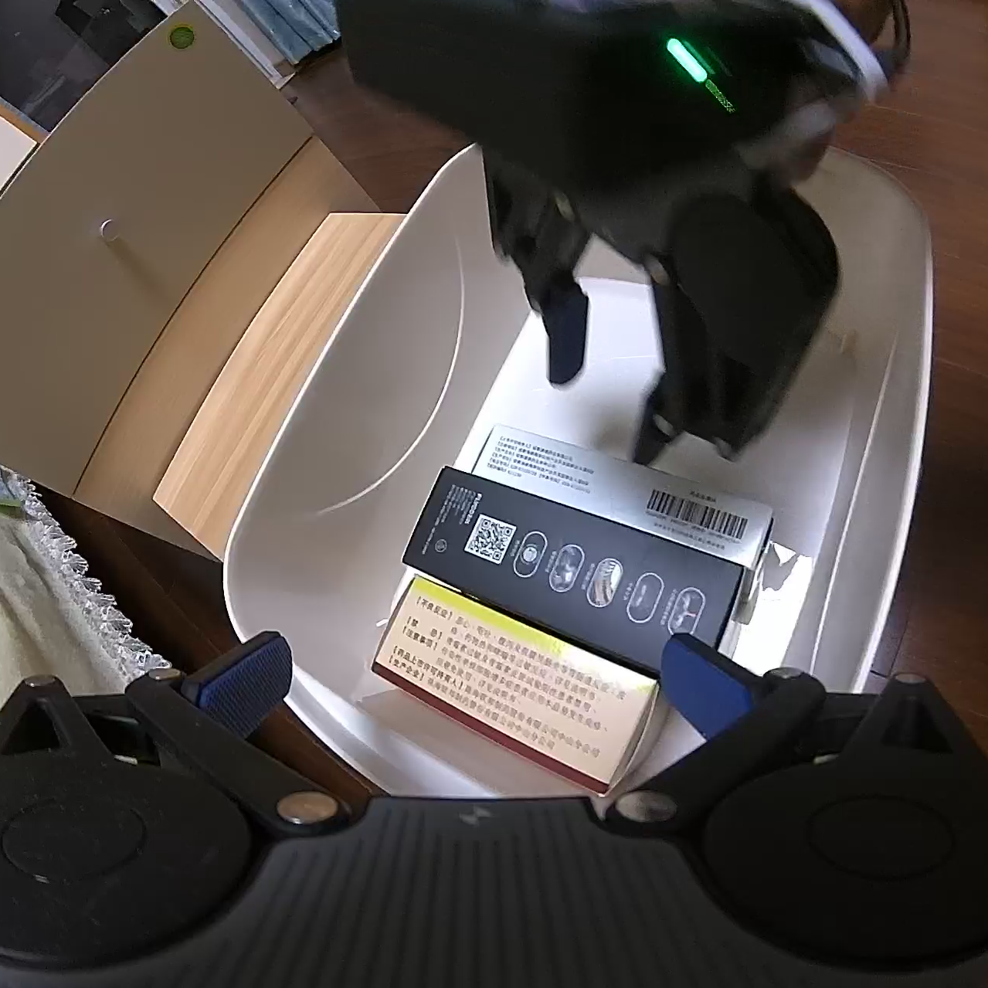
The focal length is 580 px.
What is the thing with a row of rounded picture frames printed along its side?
It is a black box with a QR code on it.
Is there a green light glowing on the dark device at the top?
Yes, it's glowing green.
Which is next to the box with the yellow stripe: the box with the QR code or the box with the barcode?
QR-code
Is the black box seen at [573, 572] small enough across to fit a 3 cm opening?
nope
